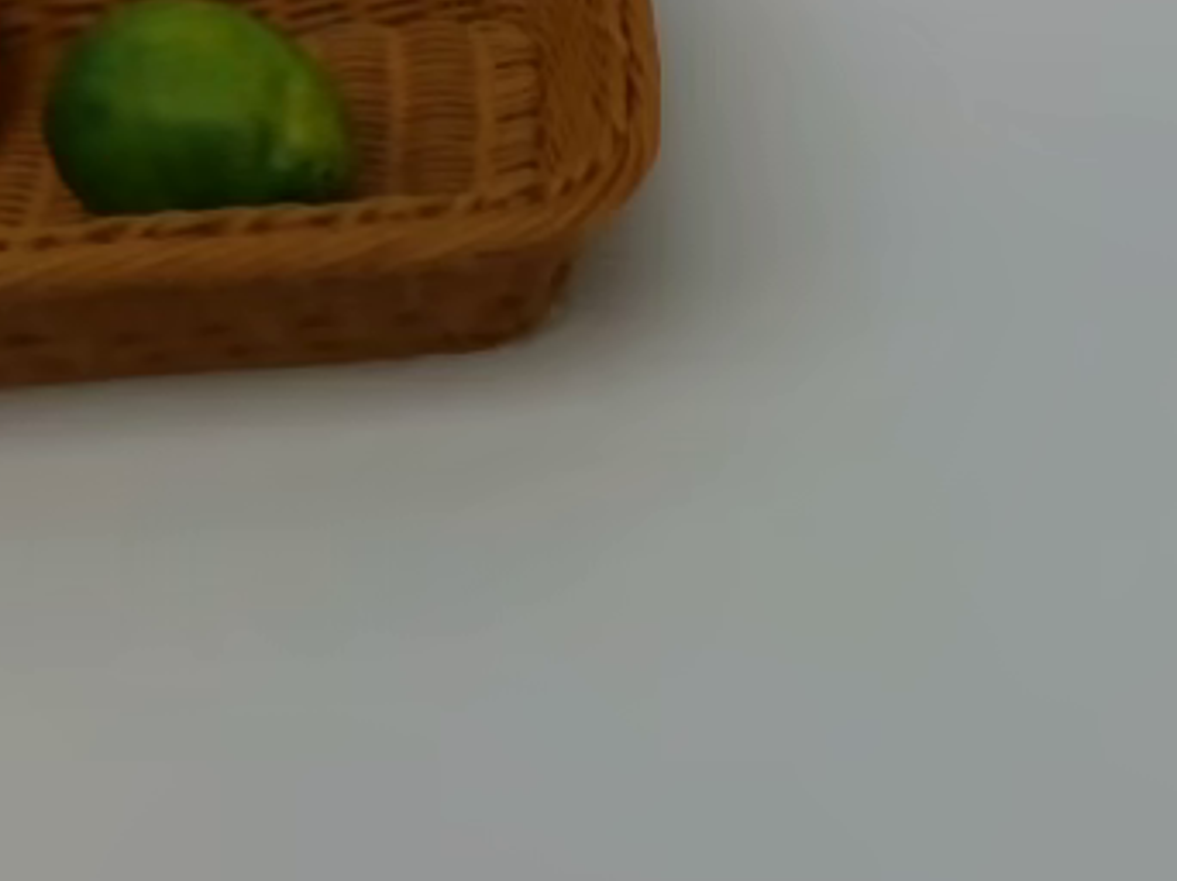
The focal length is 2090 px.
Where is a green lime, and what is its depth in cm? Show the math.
Position in the image: (191, 104)
Opposite edges: (44, 109), (340, 93)
Apparent span = √((340 - 44)² + (109 - 93)²) = 296 px
Real span ≈ 7.8 cm
Distance from the camera = focal length · real span / apparent span = 2090 · 7.8 / 296 = 55.1 cm
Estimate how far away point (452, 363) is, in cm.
56.6
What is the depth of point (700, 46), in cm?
66.3
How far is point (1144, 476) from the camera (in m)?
0.526
